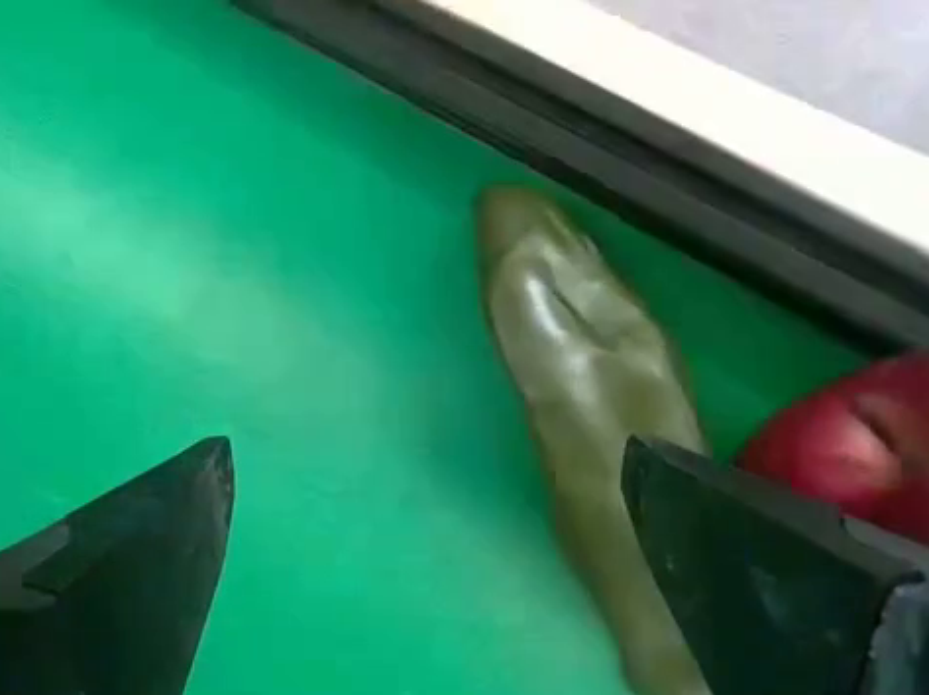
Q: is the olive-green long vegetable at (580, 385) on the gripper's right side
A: Yep.
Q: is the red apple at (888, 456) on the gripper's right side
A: Yep.
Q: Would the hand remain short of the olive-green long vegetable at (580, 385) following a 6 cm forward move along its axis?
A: Nope.
